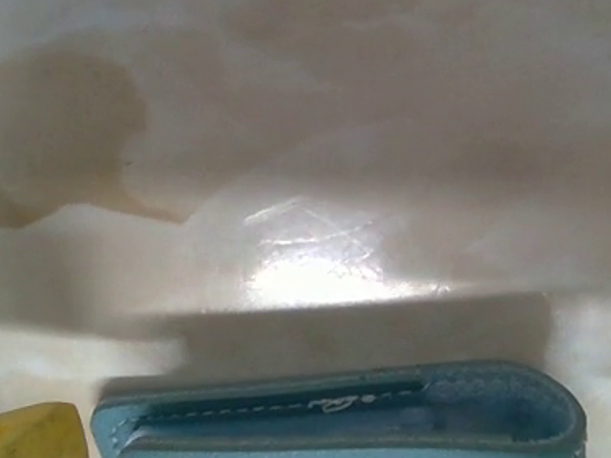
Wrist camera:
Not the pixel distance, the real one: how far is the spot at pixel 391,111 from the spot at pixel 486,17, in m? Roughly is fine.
0.02
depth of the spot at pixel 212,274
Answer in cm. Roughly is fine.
10
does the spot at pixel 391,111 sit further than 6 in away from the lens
no
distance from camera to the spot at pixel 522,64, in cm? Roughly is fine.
8
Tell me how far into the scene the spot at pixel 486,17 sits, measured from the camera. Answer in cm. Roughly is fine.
8
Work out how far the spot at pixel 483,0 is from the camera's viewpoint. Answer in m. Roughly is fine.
0.08
